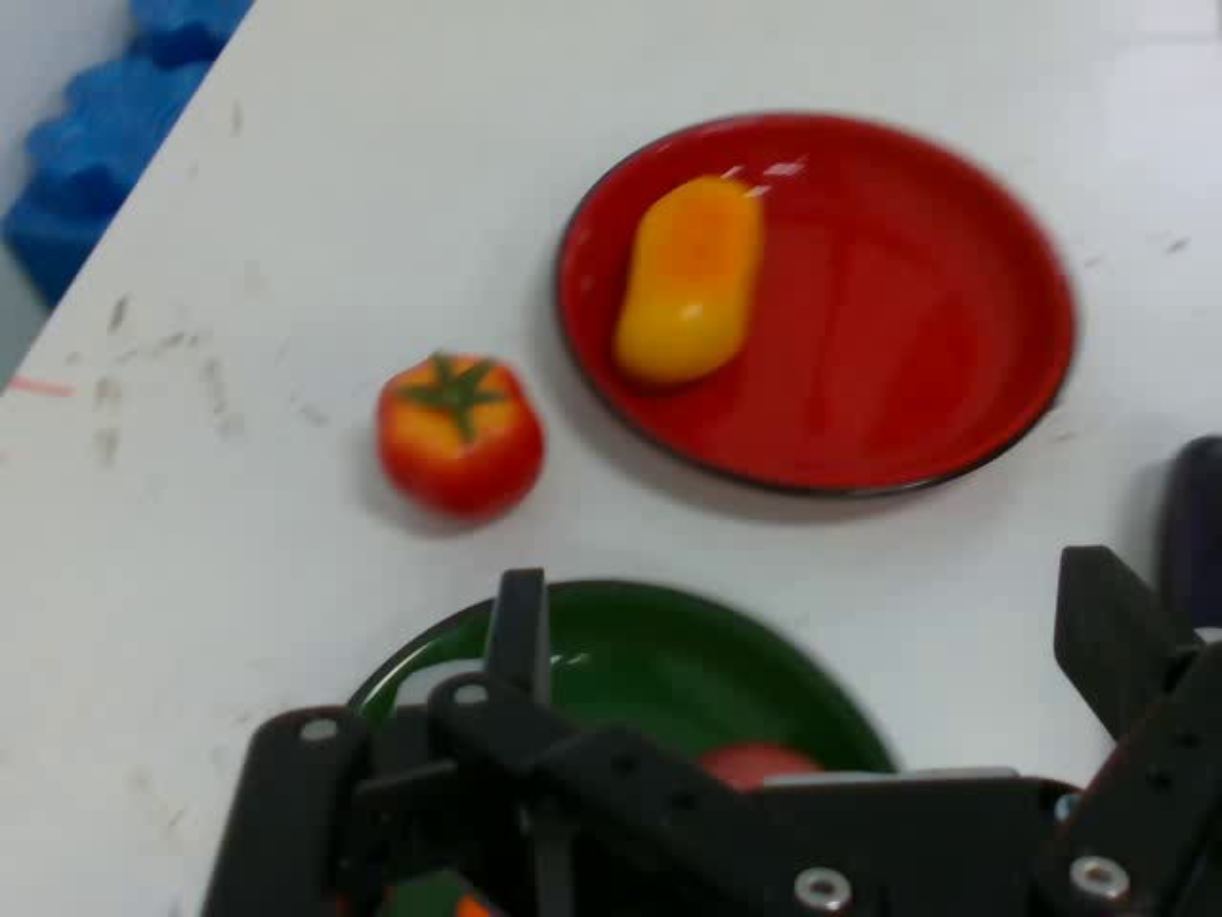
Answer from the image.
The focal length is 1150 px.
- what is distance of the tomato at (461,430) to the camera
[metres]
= 0.457
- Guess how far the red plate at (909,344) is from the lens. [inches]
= 21.4
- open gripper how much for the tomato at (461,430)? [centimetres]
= 6.6
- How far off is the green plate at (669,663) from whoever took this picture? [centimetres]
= 44.3
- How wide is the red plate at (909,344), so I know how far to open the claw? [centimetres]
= 23.0
